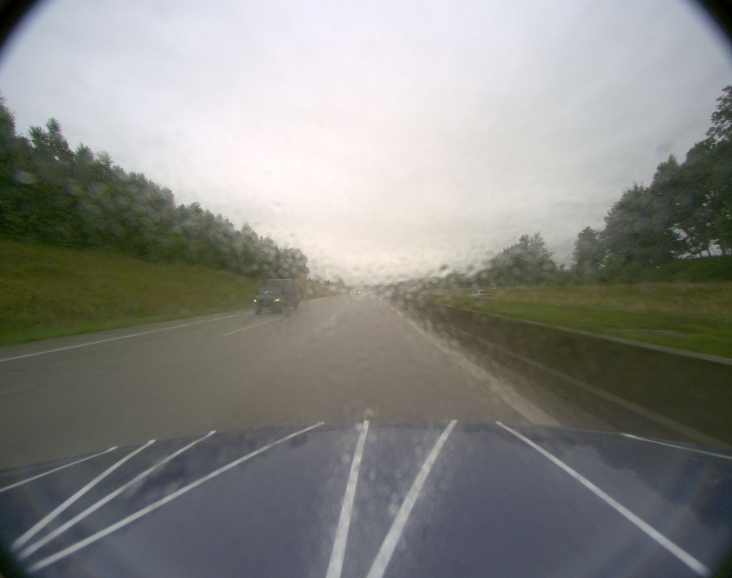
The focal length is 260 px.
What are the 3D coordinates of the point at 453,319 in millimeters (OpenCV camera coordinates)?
(2749, 887, 8228)

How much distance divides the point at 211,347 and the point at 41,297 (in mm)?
13874

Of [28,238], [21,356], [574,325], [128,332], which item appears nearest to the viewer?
[574,325]

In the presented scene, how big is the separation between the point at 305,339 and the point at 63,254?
2535cm

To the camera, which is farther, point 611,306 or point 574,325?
point 611,306

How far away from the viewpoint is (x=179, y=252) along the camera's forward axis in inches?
1389

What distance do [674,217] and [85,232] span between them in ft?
262

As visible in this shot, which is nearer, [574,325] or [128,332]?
[574,325]

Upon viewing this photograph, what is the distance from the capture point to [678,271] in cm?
3357

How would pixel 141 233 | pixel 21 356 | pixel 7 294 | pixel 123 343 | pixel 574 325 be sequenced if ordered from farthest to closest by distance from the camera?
pixel 141 233 → pixel 7 294 → pixel 123 343 → pixel 21 356 → pixel 574 325

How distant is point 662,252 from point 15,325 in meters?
71.7

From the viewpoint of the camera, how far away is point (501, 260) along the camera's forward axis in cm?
7527

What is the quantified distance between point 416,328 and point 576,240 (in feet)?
210

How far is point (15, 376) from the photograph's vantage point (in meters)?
5.61

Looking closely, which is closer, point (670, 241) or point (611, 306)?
point (611, 306)

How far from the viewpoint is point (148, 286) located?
2227cm

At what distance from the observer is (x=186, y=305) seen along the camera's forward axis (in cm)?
2235

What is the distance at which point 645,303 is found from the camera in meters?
23.8

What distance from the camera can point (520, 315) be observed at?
23.9 ft

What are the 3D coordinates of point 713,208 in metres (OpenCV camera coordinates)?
(48.07, -11.61, 35.68)

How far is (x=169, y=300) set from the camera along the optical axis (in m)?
21.9

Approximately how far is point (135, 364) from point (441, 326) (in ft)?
29.3

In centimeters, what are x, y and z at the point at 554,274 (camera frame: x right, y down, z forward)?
(4048, -380, 5568)
